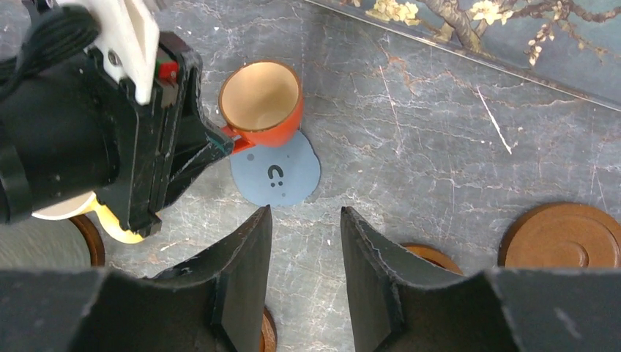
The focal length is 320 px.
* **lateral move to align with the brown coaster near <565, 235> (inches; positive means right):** 9
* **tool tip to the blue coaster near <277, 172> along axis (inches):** 4
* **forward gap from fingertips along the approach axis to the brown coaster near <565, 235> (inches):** 2
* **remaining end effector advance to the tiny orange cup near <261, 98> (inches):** 5
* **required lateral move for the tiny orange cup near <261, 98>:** left
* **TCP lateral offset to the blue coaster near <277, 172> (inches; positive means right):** -1
